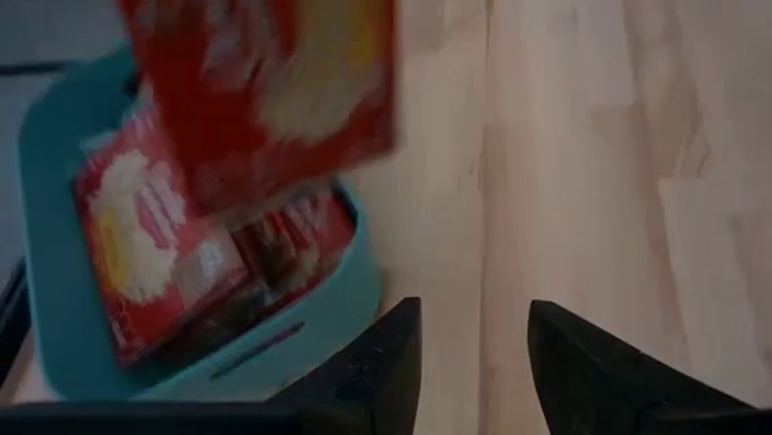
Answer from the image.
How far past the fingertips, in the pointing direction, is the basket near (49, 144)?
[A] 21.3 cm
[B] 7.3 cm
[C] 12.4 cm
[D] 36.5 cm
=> [A] 21.3 cm
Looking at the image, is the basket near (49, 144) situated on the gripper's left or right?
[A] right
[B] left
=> [B] left
